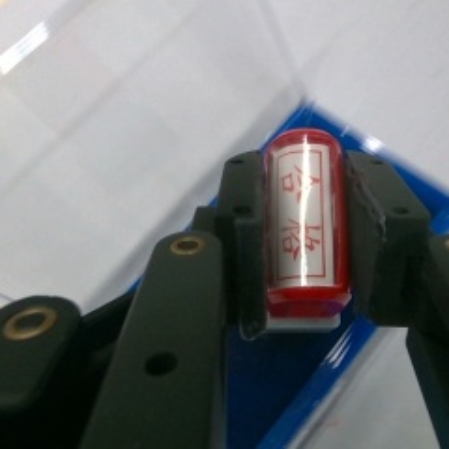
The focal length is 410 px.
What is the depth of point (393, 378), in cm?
15.4
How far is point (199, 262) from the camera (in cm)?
7.5
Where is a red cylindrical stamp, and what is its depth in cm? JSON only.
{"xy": [304, 158], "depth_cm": 10.5}
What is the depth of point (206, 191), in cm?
19.1
